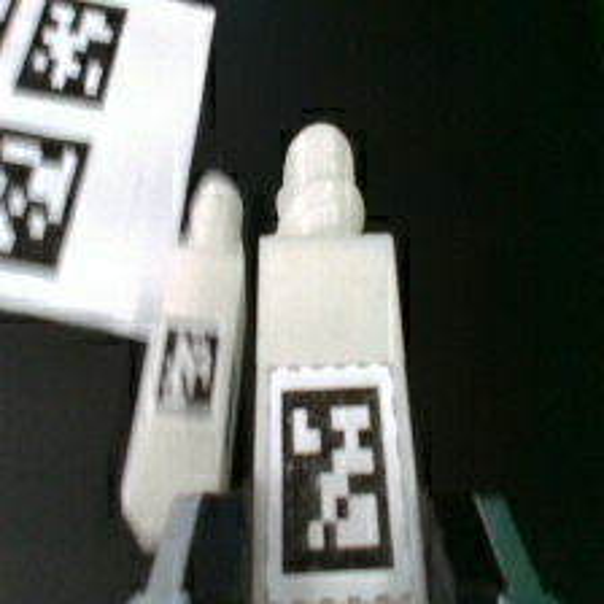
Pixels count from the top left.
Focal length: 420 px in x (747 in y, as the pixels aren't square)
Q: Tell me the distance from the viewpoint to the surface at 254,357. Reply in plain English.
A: The distance between the lens and the surface at 254,357 is 19.3 cm.
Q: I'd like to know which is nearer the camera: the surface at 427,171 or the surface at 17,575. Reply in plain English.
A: The nearer to the camera, of the surface at 427,171 and the surface at 17,575, is the surface at 17,575.
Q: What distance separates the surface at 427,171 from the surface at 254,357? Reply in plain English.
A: The segment joining the surface at 427,171 and the surface at 254,357 has a length of 11.5 cm.
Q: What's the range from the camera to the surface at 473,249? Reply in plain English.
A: In camera coordinates, the surface at 473,249 has a depth of 22.3 cm.
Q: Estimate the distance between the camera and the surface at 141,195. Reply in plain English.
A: The range from the camera to the surface at 141,195 is 21.3 cm.
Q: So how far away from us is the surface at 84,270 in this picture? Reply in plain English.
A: From where the picture was taken, the surface at 84,270 is about 19.7 cm away.
